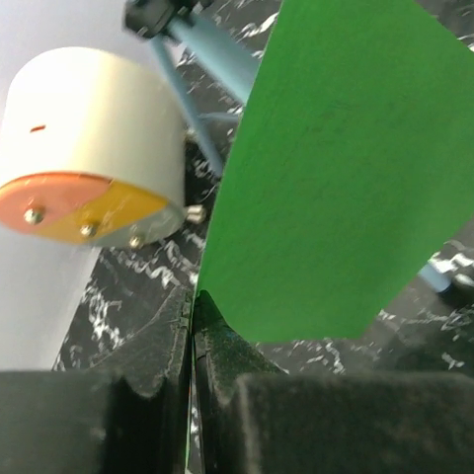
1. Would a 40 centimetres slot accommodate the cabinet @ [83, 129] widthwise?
Yes.
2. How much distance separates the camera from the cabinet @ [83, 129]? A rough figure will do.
Close to 46 centimetres.
